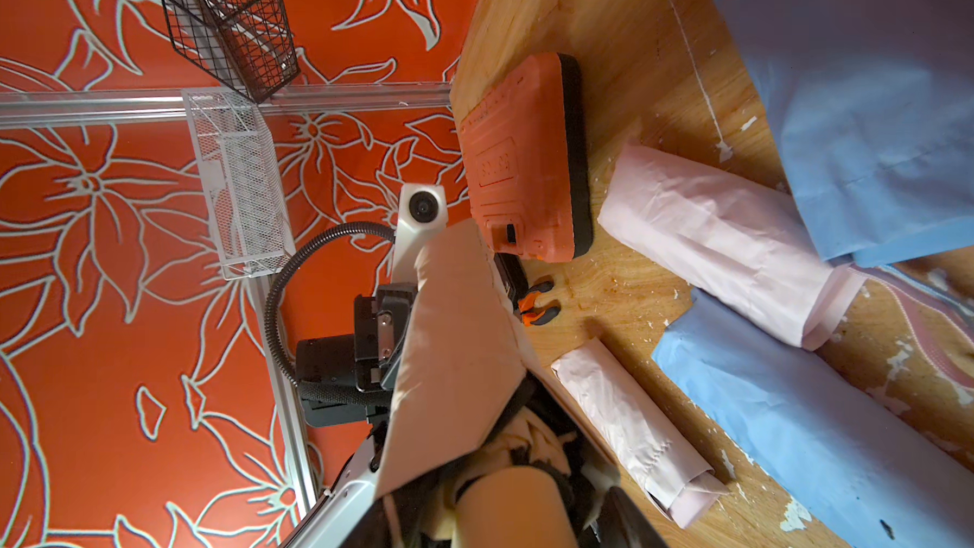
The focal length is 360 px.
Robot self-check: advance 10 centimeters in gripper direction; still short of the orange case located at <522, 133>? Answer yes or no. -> yes
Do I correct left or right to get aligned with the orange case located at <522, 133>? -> right
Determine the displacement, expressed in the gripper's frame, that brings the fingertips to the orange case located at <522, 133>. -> 1.8 centimeters to the right, 6.3 centimeters up, 35.4 centimeters forward
